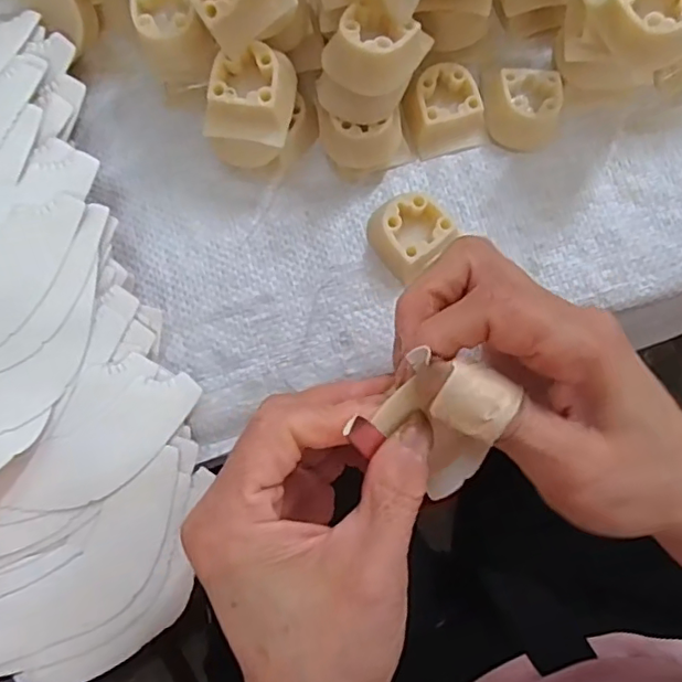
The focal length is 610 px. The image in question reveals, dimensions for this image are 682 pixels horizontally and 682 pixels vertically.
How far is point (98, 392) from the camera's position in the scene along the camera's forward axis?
0.270m

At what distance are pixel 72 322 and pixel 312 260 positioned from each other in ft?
0.371

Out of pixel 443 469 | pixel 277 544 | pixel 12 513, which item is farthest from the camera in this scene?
pixel 12 513

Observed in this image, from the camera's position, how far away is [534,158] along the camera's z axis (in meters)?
0.311

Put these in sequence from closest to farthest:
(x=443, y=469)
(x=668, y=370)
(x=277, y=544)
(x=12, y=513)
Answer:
(x=277, y=544) < (x=443, y=469) < (x=12, y=513) < (x=668, y=370)

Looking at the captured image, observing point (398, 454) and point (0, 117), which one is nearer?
point (398, 454)

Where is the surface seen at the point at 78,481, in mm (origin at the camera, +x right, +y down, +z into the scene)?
(-114, 61, 267)

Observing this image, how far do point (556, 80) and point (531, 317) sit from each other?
182 millimetres

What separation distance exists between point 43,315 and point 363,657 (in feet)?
0.639

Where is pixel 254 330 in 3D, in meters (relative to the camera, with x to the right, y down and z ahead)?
(-0.041, -0.005, 0.291)

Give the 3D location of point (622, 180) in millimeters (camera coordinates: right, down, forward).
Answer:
(142, -81, 309)

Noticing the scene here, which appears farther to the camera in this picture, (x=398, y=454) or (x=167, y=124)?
(x=167, y=124)

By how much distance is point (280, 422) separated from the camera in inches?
7.38

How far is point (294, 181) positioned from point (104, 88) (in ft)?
0.373

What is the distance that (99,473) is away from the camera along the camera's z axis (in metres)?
0.269

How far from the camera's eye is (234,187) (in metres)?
0.307

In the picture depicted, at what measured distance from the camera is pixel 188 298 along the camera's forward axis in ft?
0.962

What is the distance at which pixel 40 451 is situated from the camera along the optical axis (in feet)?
0.868

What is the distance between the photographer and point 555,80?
30.6cm

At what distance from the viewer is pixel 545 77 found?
306 millimetres

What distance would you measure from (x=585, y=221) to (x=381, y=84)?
0.123 m

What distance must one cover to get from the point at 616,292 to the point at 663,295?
0.025m
